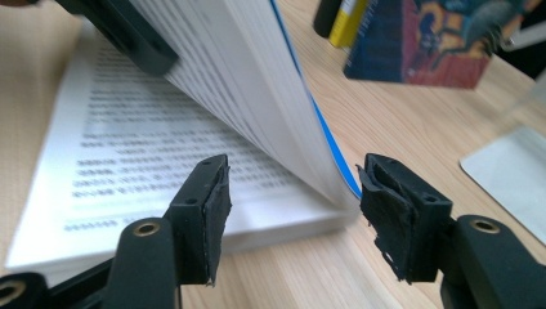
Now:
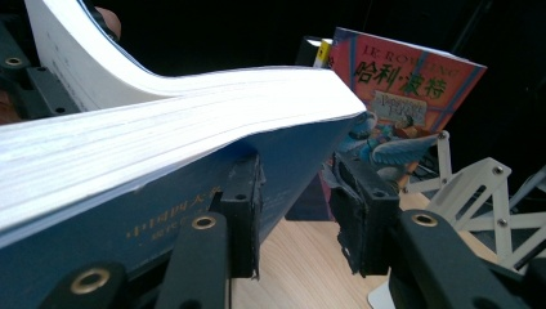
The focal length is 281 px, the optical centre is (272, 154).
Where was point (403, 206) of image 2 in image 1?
[489, 75]
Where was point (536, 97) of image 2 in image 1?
out of view
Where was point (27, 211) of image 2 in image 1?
out of view
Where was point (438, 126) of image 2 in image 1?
out of view
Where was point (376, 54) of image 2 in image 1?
out of view
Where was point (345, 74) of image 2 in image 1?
out of view
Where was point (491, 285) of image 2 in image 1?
on the gripper
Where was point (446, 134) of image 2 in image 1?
out of view
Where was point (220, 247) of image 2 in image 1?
on the gripper
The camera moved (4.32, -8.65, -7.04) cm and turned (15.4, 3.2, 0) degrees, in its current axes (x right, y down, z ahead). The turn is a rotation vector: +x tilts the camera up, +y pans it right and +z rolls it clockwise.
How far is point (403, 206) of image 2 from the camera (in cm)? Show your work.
Match in image 1: (489, 75)
Lens distortion: small
Without the rotation = (489, 75) rotated by (-15.4, -3.2, 0) degrees = (458, 154)
Shift in x = 458 - 403 = 55 px
Pixels from centre = 458 - 272 = 186 px
Depth = (focal length × move right - pixels from centre × move ahead) / shift = (281 × 4.32 - 186 × (-7.04)) / 55 = (1213.92 - (-1309.44)) / 55 = 2523.36 / 55 = 45.9 cm
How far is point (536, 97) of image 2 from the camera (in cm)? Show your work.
Match in image 1: out of view, so can't triangulate
Depth ≈ 128.7 cm
